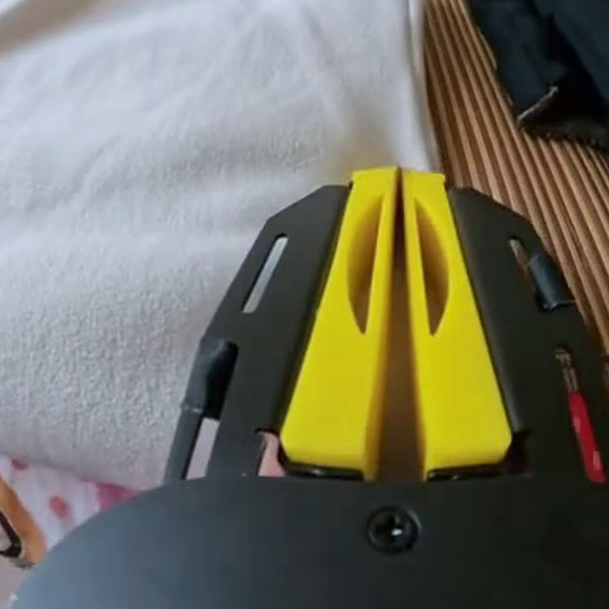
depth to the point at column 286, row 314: 8.3 centimeters
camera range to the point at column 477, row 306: 7.9 centimeters
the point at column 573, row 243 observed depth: 16.9 centimeters
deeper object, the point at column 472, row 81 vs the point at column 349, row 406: the point at column 472, row 81
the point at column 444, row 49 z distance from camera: 23.0 centimeters
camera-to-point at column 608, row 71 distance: 15.3 centimeters
